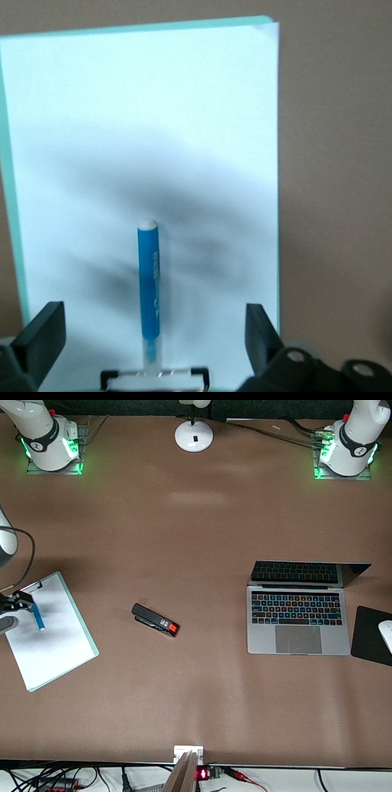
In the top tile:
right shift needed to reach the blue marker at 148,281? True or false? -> false
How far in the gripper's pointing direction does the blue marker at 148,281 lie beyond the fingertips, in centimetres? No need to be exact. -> 9 cm forward.
